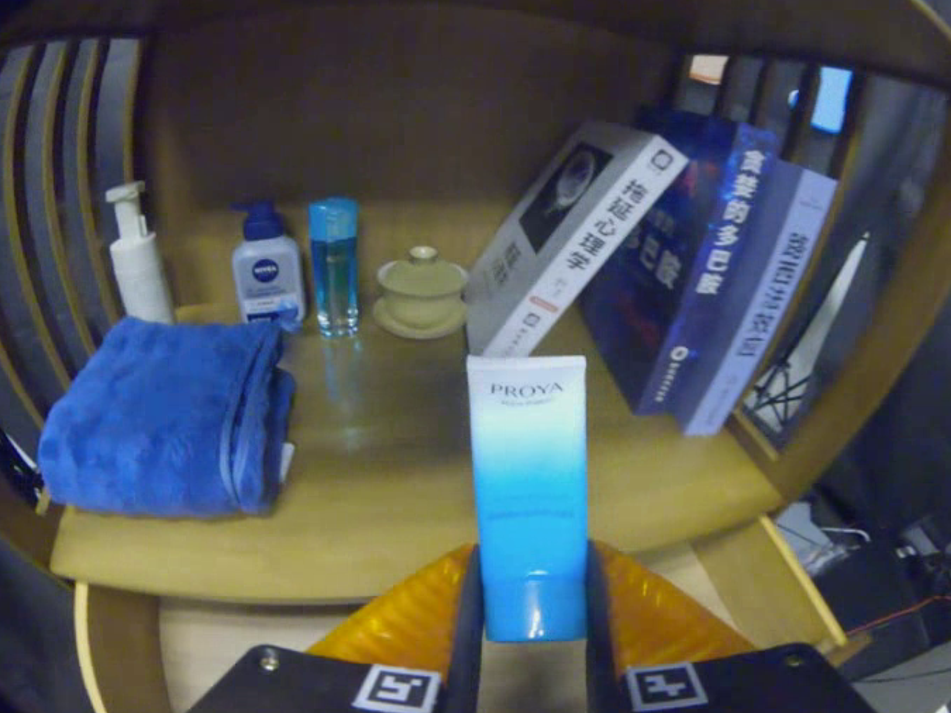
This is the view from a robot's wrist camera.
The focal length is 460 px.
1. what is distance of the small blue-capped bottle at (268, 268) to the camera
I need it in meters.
I'd say 0.331 meters.
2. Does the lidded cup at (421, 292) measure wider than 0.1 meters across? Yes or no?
no
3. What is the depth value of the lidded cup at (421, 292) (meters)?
It's about 0.362 meters away.
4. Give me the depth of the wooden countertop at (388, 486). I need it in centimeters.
I'd say 27.1 centimeters.
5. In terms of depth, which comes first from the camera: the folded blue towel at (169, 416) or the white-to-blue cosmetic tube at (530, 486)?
The white-to-blue cosmetic tube is in front.
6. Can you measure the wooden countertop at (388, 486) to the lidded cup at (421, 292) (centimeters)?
Roughly 18.3 centimeters in a straight line.
